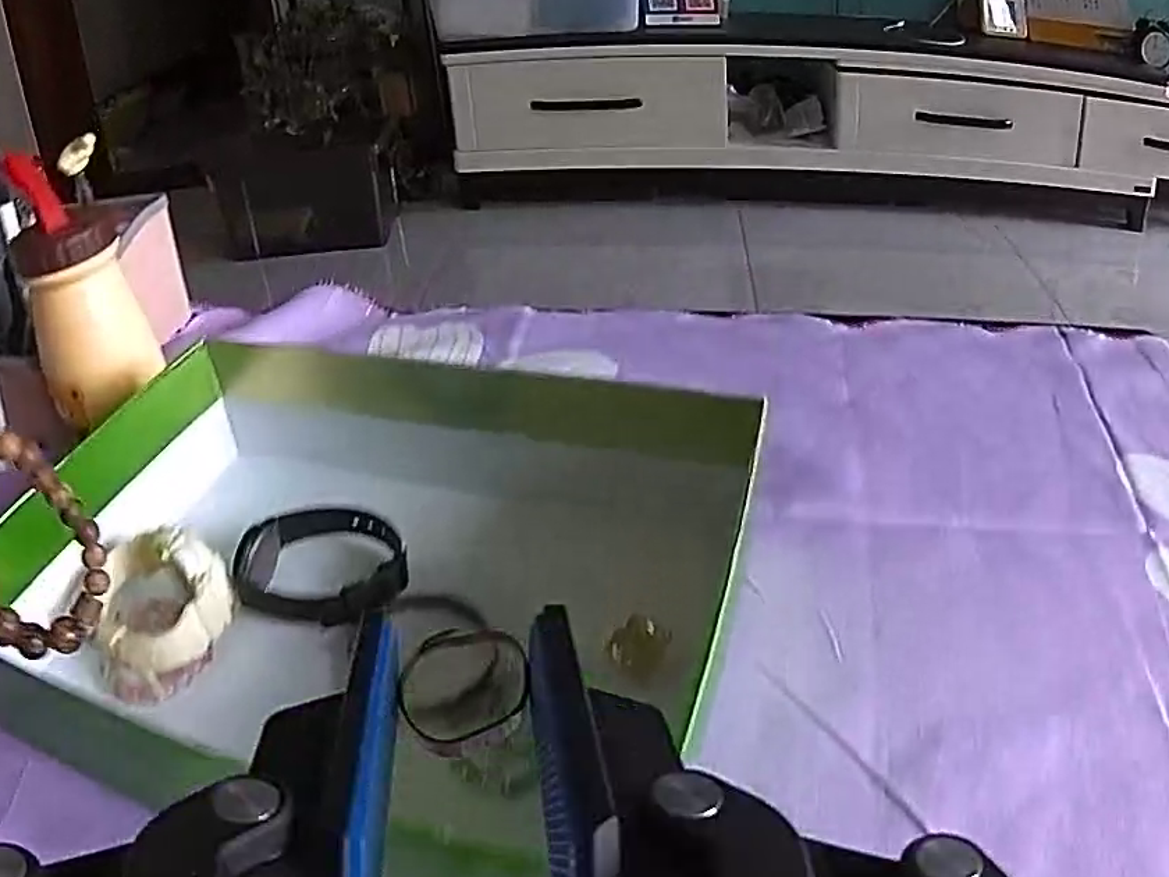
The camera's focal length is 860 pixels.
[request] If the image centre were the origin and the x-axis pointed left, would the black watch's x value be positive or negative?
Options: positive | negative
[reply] positive
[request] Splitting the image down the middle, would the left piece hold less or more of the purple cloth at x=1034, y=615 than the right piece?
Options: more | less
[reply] less
